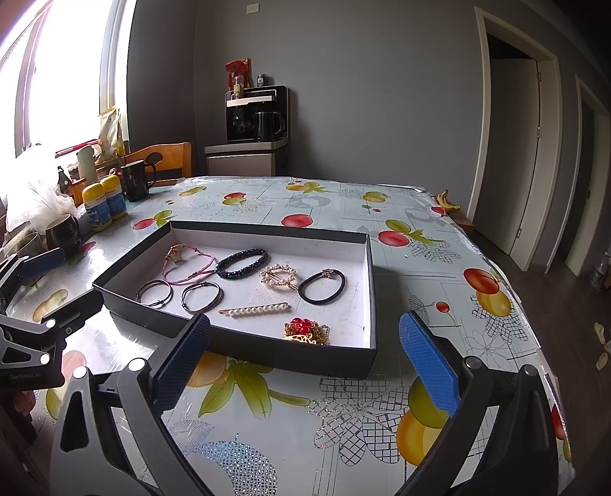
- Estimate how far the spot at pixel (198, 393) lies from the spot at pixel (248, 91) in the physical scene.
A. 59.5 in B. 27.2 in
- A.
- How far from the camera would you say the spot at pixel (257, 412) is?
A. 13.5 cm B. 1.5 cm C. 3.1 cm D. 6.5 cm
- A.
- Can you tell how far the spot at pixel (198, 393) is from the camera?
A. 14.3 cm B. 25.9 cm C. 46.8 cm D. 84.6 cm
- A.
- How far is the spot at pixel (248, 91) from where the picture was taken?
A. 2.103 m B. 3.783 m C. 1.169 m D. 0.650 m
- C.
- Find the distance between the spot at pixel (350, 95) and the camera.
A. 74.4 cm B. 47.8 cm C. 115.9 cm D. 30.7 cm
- C.
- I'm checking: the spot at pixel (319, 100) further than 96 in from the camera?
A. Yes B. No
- B.
